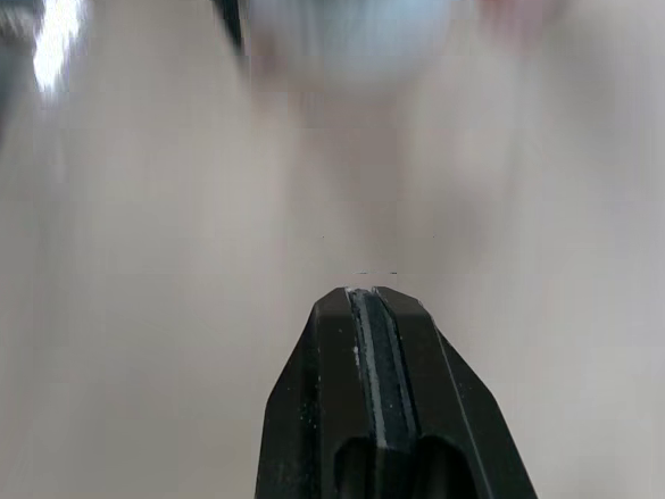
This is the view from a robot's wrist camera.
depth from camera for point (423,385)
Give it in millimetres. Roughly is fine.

Maybe 63 millimetres.

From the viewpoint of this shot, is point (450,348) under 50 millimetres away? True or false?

False.

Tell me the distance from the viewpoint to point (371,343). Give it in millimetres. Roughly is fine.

69 millimetres or so.

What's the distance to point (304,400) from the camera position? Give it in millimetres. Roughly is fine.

I'd say 63 millimetres.

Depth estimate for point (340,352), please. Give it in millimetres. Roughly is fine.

Approximately 67 millimetres.

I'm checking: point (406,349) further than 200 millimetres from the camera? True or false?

False.

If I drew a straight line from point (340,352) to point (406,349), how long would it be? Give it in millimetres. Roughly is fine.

That's roughly 10 millimetres.

